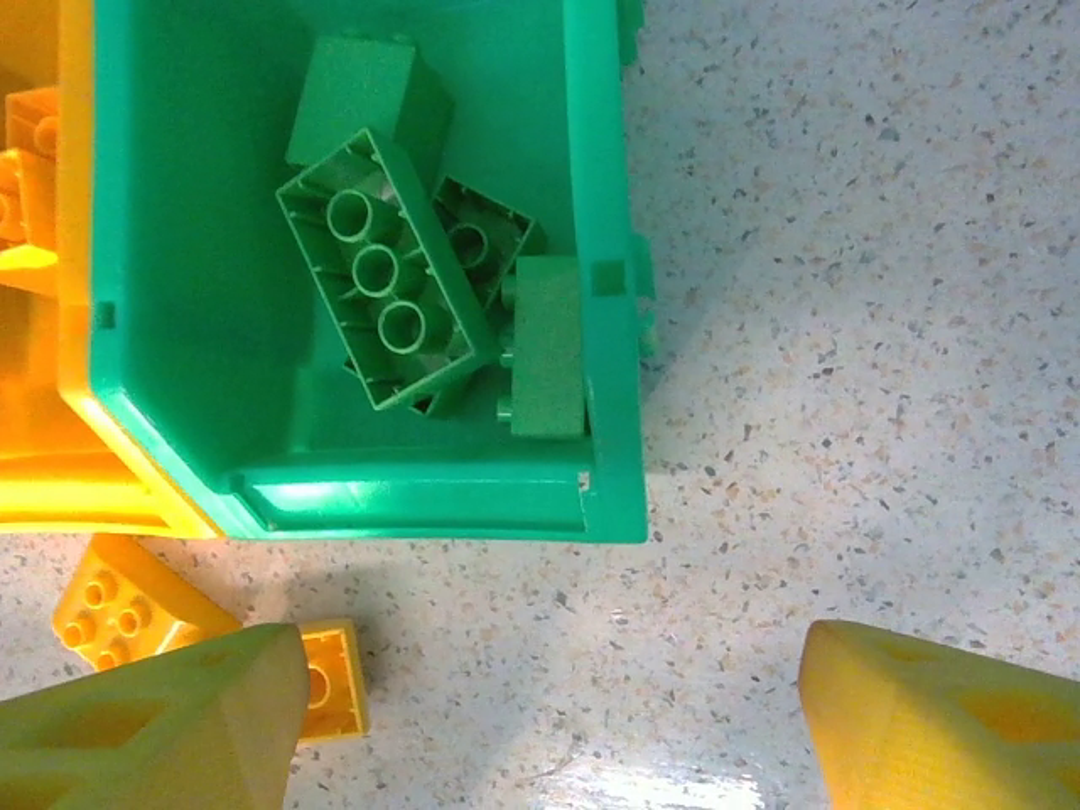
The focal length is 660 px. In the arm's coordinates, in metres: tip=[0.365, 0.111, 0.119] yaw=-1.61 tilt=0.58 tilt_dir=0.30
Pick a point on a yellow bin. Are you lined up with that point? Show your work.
Yellow bin: at (73, 473)
Spot straight below the gripper: (629, 558)
Offset right in the image ≈ -0.155 m
Offset up in the image ≈ 0.028 m
Image right, in the arm's axes = (cos(yaw), sin(yaw)) = (cos(-1.61), sin(-1.61)) = (-0.039, -0.999)
Image up, in the arm's axes = (-sin(yaw), cos(yaw)) = (0.999, -0.039)
Move = offset right × image right + offset up × image up = -0.155 × (-0.039, -0.999) + 0.028 × (0.999, -0.039) = (0.034, 0.154) m
Goal = tip + move = (0.365, 0.111) + (0.034, 0.154) = (0.399, 0.265) m
Distance to move = √(0.034² + 0.154²) = 0.158 m
Lined up (within 0.02 m)? 0.158 ≥ 0.02, so no
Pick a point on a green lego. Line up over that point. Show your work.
Green lego: at (392, 282)
Spot straight below the gripper: (629, 558)
Offset right in the image ≈ -0.052 m
Offset up in the image ≈ 0.074 m
Image right, in the arm's axes = (cos(yaw), sin(yaw)) = (cos(-1.61), sin(-1.61)) = (-0.039, -0.999)
Image up, in the arm's axes = (-sin(yaw), cos(yaw)) = (0.999, -0.039)
Move = offset right × image right + offset up × image up = -0.052 × (-0.039, -0.999) + 0.074 × (0.999, -0.039) = (0.076, 0.049) m
Goal = tip + move = (0.365, 0.111) + (0.076, 0.049) = (0.441, 0.160) m
Distance to move = √(0.076² + 0.049²) = 0.090 m
Lined up before the move (within 0.02 m)? 0.090 ≥ 0.02, so no
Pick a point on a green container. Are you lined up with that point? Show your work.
Green container: at (215, 345)
Spot straight below the gripper: (629, 558)
Offset right in the image ≈ -0.102 m
Offset up in the image ≈ 0.061 m
Image right, in the arm's axes = (cos(yaw), sin(yaw)) = (cos(-1.61), sin(-1.61)) = (-0.039, -0.999)
Image up, in the arm's axes = (-sin(yaw), cos(yaw)) = (0.999, -0.039)
Move = offset right × image right + offset up × image up = -0.102 × (-0.039, -0.999) + 0.061 × (0.999, -0.039) = (0.065, 0.100) m
Goal = tip + move = (0.365, 0.111) + (0.065, 0.100) = (0.430, 0.211) m
Distance to move = √(0.065² + 0.100²) = 0.119 m
Lined up (within 0.02 m)? 0.119 ≥ 0.02, so no
